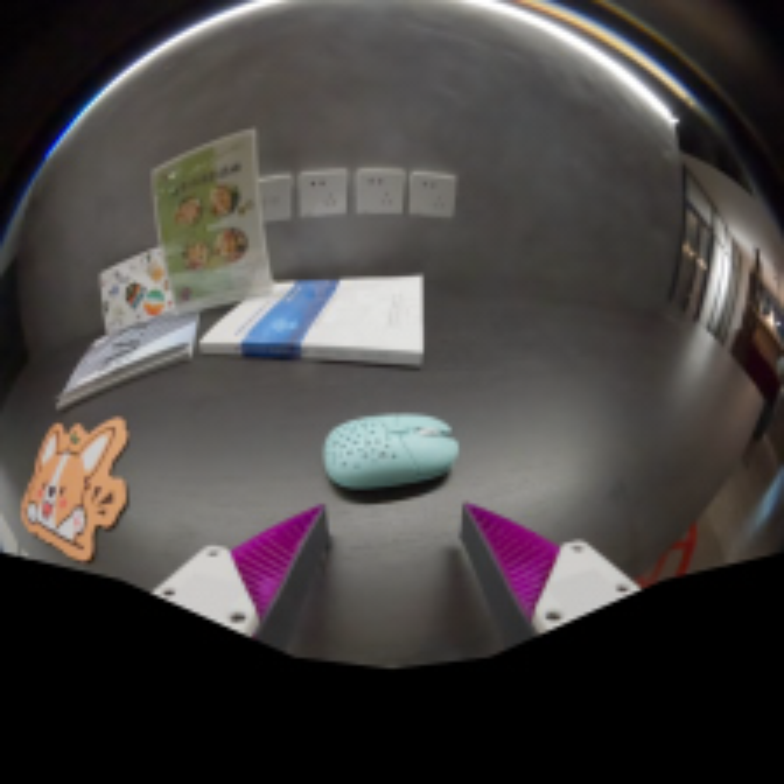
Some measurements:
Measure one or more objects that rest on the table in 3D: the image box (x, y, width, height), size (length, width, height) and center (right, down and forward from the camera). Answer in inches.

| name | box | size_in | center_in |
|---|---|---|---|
| light blue computer mouse | [322, 413, 136, 77] | [3.9, 2.0, 1.2] | [0.0, 1.9, 9.0] |

